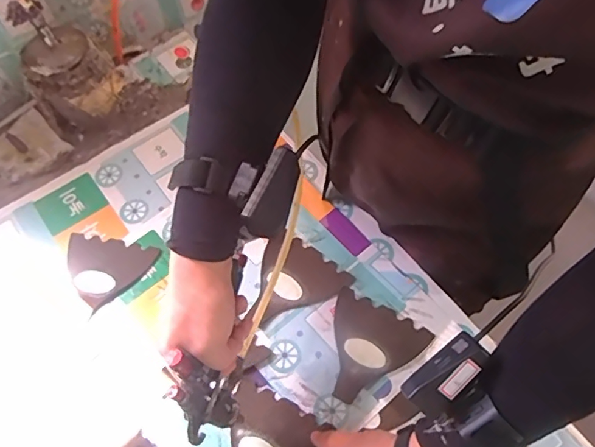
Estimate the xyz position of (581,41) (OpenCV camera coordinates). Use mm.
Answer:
(147, -94, 249)

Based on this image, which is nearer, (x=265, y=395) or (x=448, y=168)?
(x=448, y=168)

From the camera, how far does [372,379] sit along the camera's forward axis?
0.531m

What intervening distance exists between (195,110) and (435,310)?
362 millimetres

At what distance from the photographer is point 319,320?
571 mm

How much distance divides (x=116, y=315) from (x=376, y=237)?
340 mm

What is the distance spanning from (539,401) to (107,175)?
24.25 inches

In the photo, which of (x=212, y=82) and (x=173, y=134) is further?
(x=173, y=134)

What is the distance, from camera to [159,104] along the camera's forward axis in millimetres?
766

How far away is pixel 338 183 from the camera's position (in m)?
0.580

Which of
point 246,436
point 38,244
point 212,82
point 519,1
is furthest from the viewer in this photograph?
point 38,244

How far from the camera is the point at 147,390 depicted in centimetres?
53.4

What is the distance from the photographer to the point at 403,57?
0.336 metres

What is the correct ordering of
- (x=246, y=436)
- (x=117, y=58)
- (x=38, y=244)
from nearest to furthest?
(x=246, y=436) < (x=38, y=244) < (x=117, y=58)

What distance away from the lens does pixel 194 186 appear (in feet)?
1.224

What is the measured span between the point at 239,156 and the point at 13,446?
42.6 centimetres

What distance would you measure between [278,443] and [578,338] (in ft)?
1.052

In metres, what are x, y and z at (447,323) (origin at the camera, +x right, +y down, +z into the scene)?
(0.181, 0.120, 0.561)

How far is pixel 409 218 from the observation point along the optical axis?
0.536 m

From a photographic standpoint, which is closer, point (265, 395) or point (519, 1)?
point (519, 1)

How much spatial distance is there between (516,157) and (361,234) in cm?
25.9

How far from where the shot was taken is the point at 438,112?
403 millimetres

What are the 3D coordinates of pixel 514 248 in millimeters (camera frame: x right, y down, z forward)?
(231, 27, 496)
